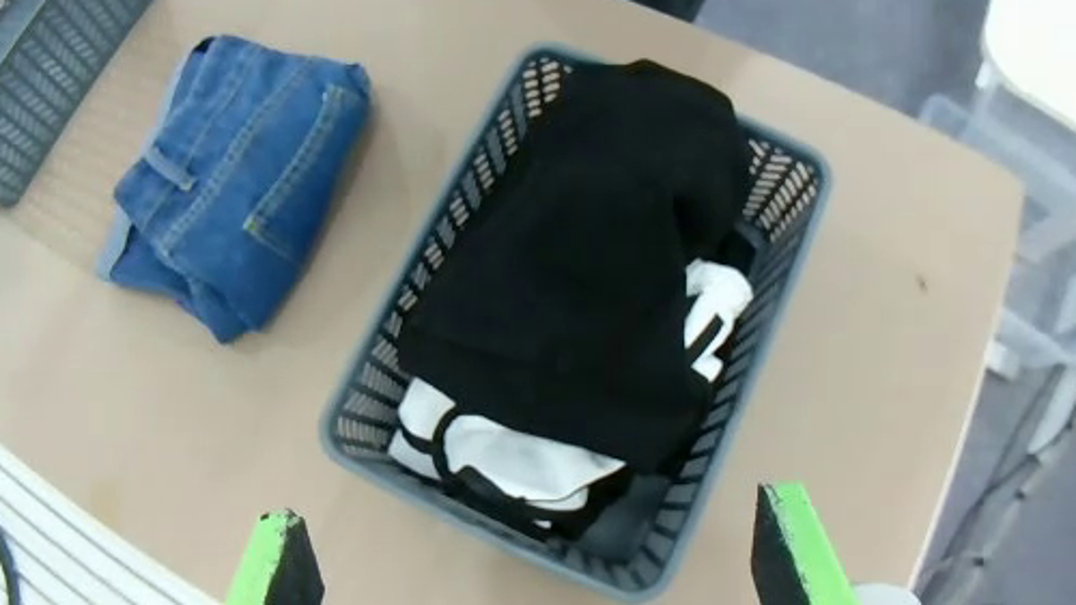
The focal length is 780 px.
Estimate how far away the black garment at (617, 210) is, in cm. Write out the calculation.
Physical span ≈ 21.7 cm
Opposite edges: (529, 432), (672, 74)
Apparent span = √((672 − 529)² + (432 − 74)²) = 386 px
Distance from the camera = focal length × physical span ÷ apparent span = 780 × 21.7 ÷ 386 = 43.8 cm
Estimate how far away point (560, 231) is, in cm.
40.5
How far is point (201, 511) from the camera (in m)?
0.549
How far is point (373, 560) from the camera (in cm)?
54.2
